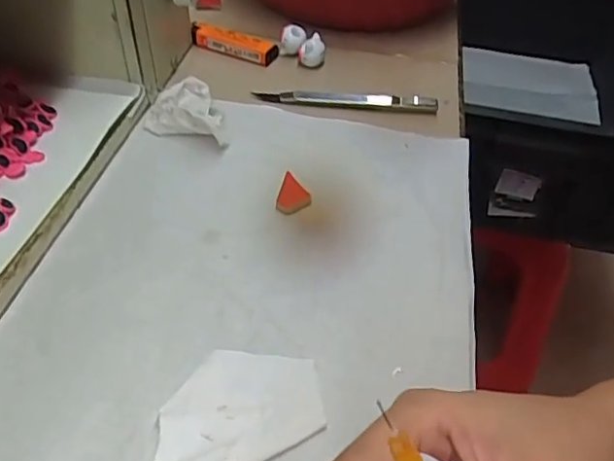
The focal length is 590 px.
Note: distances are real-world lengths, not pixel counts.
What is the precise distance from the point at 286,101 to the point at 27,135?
0.184 metres

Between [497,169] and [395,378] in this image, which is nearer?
[395,378]

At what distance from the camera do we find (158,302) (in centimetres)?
32.7

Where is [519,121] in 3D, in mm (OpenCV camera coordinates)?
(224, -114, 621)

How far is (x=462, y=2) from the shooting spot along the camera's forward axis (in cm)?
94.0

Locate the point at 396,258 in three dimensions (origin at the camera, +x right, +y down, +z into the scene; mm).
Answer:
(54, 17, 350)

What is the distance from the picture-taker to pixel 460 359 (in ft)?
0.972

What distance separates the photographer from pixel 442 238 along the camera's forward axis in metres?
0.360

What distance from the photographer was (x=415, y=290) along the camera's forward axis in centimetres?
33.2

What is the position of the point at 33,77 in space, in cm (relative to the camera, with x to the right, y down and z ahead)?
(-19.1, -10.6, 44.4)

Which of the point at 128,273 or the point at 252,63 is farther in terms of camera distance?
the point at 252,63

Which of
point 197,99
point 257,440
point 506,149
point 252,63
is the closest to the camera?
point 257,440

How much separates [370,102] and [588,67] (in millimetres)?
730

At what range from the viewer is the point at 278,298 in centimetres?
32.6

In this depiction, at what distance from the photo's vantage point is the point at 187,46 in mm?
528

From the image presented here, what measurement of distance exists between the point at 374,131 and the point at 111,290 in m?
0.226

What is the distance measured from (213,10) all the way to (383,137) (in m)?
0.235

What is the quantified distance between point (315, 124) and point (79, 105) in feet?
0.537

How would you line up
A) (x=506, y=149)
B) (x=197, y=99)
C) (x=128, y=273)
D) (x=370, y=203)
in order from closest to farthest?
(x=128, y=273)
(x=370, y=203)
(x=197, y=99)
(x=506, y=149)

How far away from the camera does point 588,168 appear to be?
2.120 ft

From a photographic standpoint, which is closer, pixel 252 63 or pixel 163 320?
pixel 163 320

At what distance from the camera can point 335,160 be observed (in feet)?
1.391

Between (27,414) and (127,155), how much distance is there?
0.651 feet
